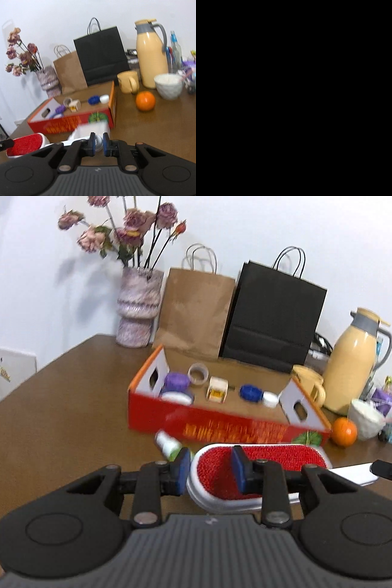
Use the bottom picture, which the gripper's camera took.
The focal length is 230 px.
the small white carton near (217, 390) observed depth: 47 cm
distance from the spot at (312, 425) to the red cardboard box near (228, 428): 18 cm
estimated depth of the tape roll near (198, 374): 52 cm
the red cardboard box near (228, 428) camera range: 33 cm
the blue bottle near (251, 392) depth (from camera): 51 cm
